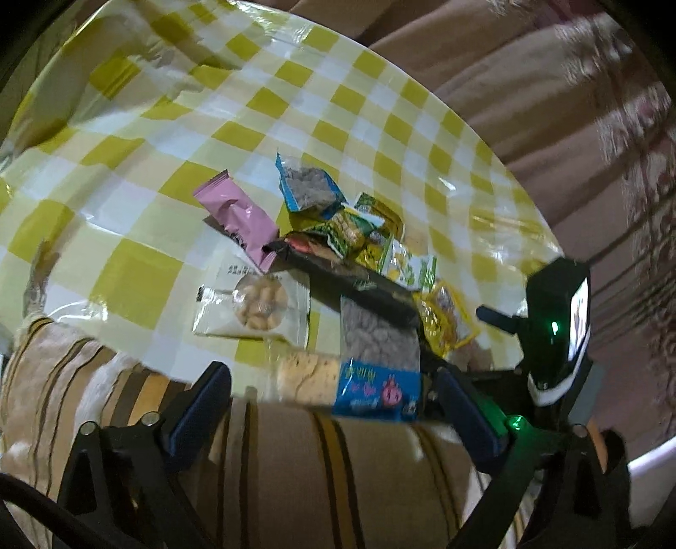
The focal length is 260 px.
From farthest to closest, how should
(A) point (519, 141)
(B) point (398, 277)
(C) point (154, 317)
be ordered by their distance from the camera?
(A) point (519, 141) > (B) point (398, 277) > (C) point (154, 317)

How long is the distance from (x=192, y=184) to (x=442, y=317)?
27.1 cm

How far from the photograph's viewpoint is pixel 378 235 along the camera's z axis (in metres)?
0.262

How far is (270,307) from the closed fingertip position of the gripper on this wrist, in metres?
0.065

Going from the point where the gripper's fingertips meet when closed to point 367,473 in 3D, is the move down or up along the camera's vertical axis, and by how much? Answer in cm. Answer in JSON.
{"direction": "down", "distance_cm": 5.1}

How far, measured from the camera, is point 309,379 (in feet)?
0.539

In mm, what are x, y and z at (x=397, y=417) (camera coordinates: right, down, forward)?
(47, 93, 172)

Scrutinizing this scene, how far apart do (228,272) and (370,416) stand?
5.47 inches

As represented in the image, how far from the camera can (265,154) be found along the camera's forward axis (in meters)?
0.273

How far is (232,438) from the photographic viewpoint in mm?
92

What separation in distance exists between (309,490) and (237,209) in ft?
0.624

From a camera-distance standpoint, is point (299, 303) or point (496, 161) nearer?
point (299, 303)

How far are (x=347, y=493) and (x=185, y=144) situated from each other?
1.063ft

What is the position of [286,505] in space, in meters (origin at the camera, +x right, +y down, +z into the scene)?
(-0.018, 0.083, 0.075)

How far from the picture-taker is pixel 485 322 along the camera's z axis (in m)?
0.249

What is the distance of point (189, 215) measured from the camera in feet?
0.609

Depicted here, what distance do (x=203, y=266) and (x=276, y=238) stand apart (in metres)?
0.063

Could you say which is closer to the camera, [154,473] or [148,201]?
[154,473]

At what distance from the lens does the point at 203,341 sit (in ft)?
0.502

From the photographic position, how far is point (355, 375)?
0.539 feet

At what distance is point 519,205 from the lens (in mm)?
443

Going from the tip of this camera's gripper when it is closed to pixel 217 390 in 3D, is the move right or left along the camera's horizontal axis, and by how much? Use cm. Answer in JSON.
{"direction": "left", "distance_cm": 4.5}

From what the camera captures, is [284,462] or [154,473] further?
[284,462]

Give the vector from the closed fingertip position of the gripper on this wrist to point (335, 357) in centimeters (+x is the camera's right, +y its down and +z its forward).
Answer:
(0.2, 1.4, 5.8)

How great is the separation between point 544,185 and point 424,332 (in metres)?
0.684

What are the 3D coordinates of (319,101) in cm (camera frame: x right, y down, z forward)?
(-2.4, -33.1, 36.8)

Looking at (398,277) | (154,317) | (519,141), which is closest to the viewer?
(154,317)
